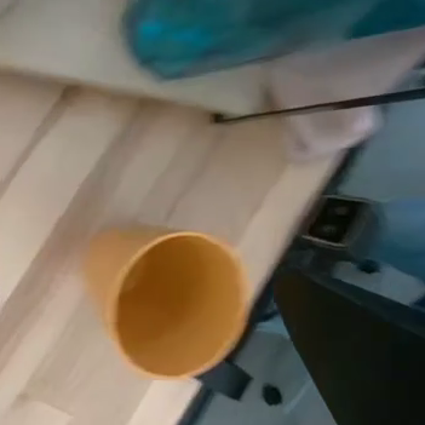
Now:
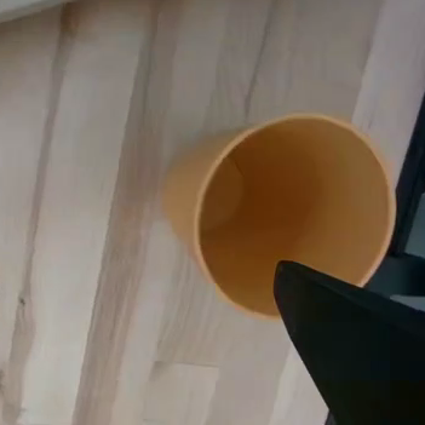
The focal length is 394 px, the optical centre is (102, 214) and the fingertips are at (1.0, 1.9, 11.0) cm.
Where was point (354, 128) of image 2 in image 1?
[233, 260]
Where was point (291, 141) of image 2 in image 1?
[195, 251]
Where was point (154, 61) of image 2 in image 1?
[118, 150]
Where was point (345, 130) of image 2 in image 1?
[229, 258]
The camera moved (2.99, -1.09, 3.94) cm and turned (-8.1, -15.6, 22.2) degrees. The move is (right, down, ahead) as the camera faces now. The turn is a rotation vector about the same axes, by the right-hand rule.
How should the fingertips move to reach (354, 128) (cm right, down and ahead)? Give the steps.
Match in image 1: (233, 260)
Lens distortion: small, but the point shifts too little to triangulate reliably
Depth by eye ≈ 13.8 cm
Right of the camera = (x − centre x) × depth ÷ focal length = (354 − 102) × 13.8 ÷ 394 = 8.8 cm
Down from the camera = (y − centre y) × depth ÷ focal length = (128 − 214) × 13.8 ÷ 394 = -3.0 cm
Offset = (right, down, depth) − fingertips = (8.8, -3.0, 13.8) − (1.0, 1.9, 11.0) = (7.8, -4.9, 2.8) cm
Would closing now pinch that exact spot? no
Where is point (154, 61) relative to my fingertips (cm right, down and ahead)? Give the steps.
Match in image 1: (118, 150)
Lens distortion: small
With the camera's turn undone = (118, 150) rotated by (8.1, 15.6, -22.2) degrees = (190, 65)
Shift in x = 190 − 154 = 36 px
Pixels from centre = 190 − 102 = 88 px
Depth = (focal length × move right − pixels from centre × move ahead) ÷ shift = (394 × 2.99 − 88 × 3.94) ÷ 36 = (1178.06 − 346.72) ÷ 36 = 831.34 ÷ 36 = 23.1 cm
Right of the camera = (x − centre x) × depth ÷ focal length = (154 − 102) × 23.1 ÷ 394 = 3.0 cm
Down from the camera = (y − centre y) × depth ÷ focal length = (61 − 214) × 23.1 ÷ 394 = -9.0 cm
Offset = (right, down, depth) − fingertips = (3.0, -9.0, 23.1) − (1.0, 1.9, 11.0) = (2.0, -10.9, 12.1) cm
Would closing now pinch that exact spot? no
